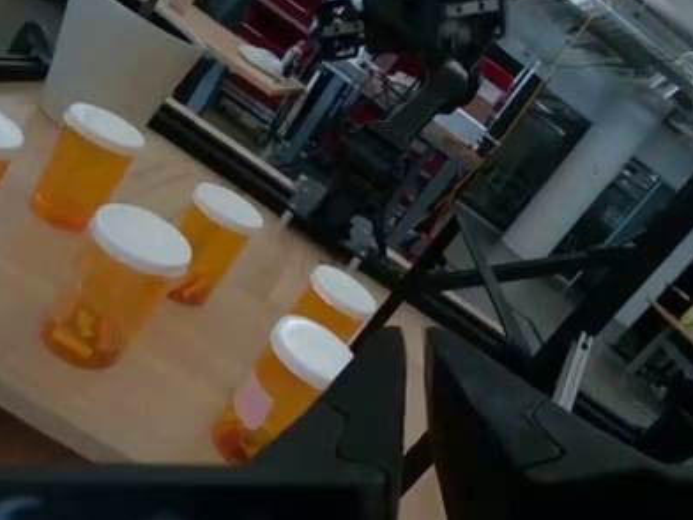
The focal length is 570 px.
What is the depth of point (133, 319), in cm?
26.0
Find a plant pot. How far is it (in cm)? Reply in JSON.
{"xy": [126, 57], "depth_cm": 53.8}
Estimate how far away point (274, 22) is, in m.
3.400
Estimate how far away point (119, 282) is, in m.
0.243
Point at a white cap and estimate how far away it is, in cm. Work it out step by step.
Position in the image: (135, 234)
Endpoints: (94, 216), (188, 263)
Size in the image = sqrt((188 - 94)^2 + (263 - 216)^2) = 105 px
True size: about 4.3 cm
Depth = focal length * true size / size in the image = 570 * 4.3 / 105 = 23.3 cm
